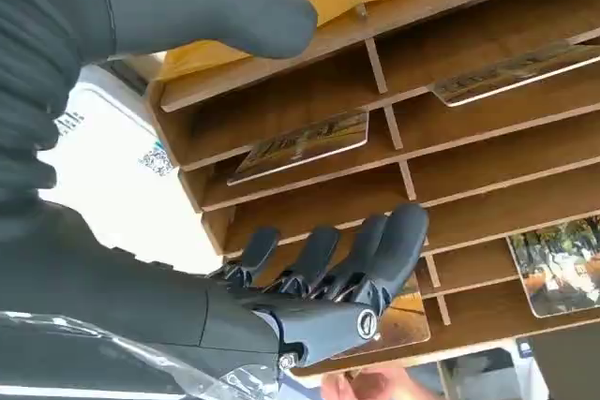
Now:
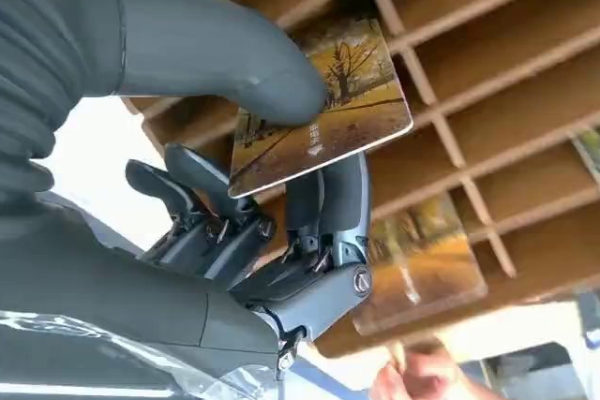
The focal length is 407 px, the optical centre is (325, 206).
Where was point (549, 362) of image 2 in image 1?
[497, 365]
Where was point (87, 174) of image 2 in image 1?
[66, 194]
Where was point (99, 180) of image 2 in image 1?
[77, 199]
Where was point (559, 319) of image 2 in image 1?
hidden
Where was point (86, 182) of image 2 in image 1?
[65, 200]
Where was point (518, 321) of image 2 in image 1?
hidden
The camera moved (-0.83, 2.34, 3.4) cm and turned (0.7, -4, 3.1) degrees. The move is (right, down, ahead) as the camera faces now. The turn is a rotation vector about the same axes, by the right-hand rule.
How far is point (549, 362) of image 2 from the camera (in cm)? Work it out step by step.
Same point in image 1: (497, 365)
Lens distortion: small
Without the rotation = (497, 365) rotated by (-0.7, 4, -3.1) degrees = (541, 366)
Shift in x = 541 - 549 = -8 px, too small to triangulate
Depth by eye ≈ 266.1 cm
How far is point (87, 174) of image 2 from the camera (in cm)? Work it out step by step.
Same point in image 1: (66, 194)
Lens distortion: small
Without the rotation = (66, 194) rotated by (-0.7, 4, -3.1) degrees = (104, 212)
Shift in y = 212 - 174 = 38 px
Pixels from centre = 212 - 206 = 6 px
Depth = (focal length * move down - pixels from centre * move ahead) / shift = (407 * 2.34 - 6 * 3.4) / 38 = (952.38 - 20.4) / 38 = 931.98 / 38 = 24.5 cm
